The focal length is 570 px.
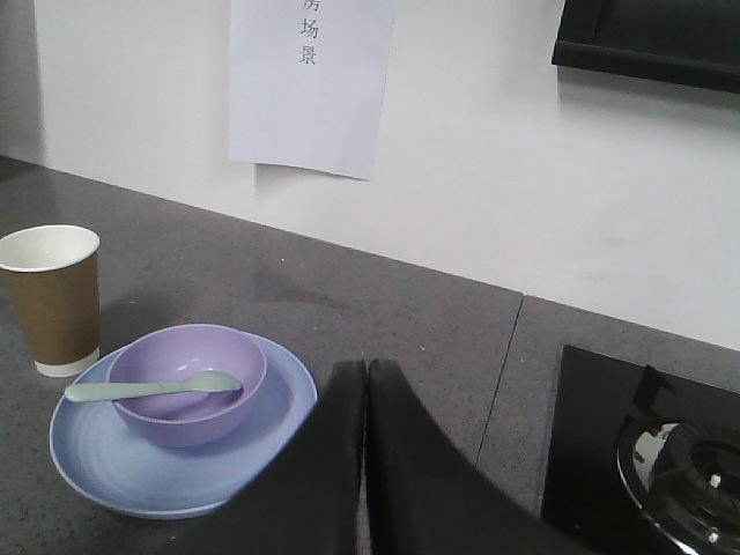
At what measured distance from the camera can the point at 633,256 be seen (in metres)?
0.71

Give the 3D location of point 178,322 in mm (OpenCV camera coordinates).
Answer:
(-227, 62, 654)

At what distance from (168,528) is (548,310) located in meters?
0.52

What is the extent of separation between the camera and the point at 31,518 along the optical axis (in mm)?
423

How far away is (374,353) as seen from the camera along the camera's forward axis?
0.64 m

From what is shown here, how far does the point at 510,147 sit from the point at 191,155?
493mm

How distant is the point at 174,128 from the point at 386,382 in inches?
34.34

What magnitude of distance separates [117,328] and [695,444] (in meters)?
0.59

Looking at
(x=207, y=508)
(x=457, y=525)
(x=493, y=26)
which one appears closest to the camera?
(x=457, y=525)

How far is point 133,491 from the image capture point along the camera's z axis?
1.453 ft

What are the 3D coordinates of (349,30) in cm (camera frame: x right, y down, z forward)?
(-3.3, -29.5, 70.8)

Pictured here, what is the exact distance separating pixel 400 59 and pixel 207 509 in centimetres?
54.8

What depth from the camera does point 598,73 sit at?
63.7 centimetres

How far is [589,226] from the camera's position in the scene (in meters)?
0.71

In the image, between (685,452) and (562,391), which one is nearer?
(685,452)

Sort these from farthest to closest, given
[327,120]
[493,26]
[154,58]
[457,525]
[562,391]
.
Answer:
[154,58], [327,120], [493,26], [562,391], [457,525]

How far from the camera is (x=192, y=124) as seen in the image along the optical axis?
86.6 cm

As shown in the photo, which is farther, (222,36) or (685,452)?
(222,36)

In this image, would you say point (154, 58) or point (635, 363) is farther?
point (154, 58)

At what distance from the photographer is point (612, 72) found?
58.1cm

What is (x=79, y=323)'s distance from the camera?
1.753 feet

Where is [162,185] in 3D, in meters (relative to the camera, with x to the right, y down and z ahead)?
(-0.353, -0.136, 0.938)

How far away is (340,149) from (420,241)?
17.0 cm
